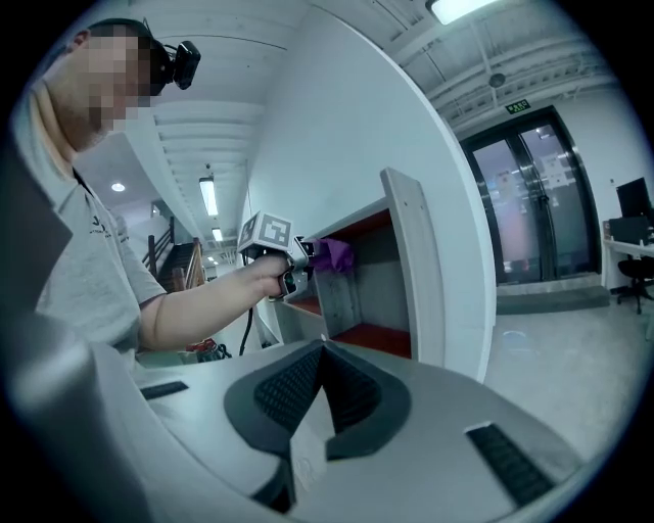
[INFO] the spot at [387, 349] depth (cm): 28.1
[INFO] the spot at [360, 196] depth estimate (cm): 39.7
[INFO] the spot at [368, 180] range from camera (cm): 36.6
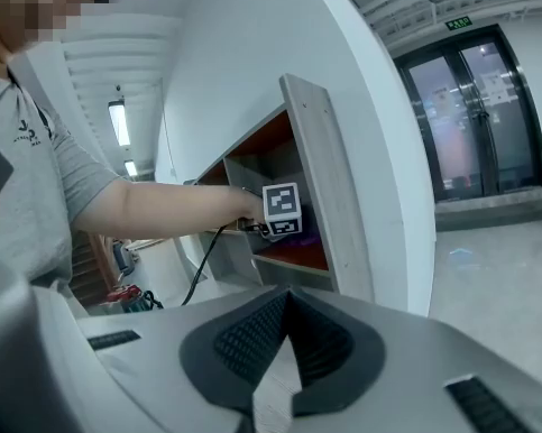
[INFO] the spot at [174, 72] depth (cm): 108.2
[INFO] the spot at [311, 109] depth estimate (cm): 23.4
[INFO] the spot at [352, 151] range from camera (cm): 28.4
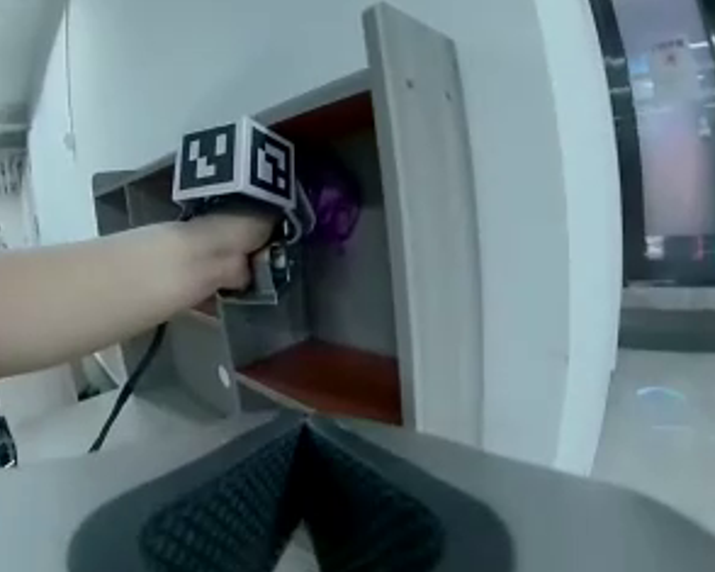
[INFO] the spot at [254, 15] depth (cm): 43.3
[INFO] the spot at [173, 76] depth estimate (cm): 61.3
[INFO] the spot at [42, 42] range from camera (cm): 168.3
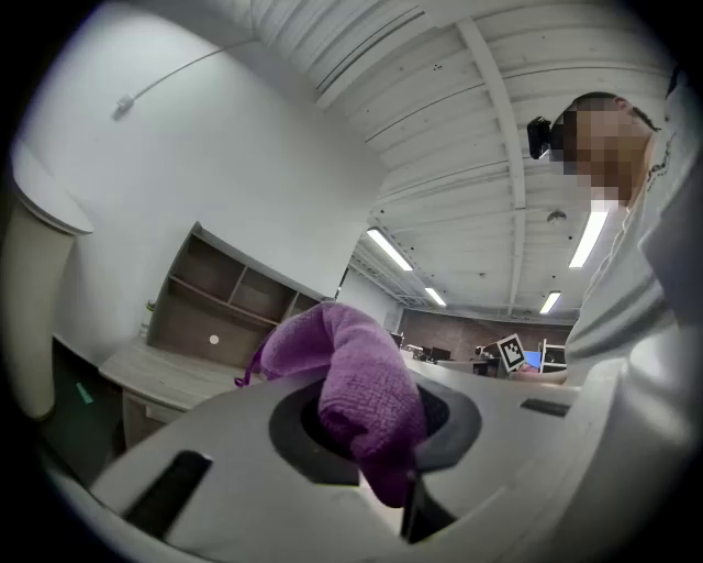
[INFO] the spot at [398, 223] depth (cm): 241.9
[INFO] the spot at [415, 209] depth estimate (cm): 203.8
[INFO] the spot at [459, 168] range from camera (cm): 130.3
